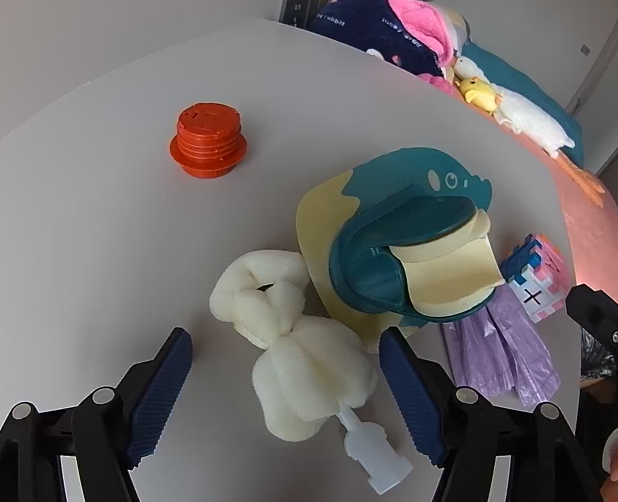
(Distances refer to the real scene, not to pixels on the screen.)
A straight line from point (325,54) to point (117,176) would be 0.296 meters long.
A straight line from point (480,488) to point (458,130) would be 0.337 meters long.
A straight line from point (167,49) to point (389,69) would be 0.275 meters long.
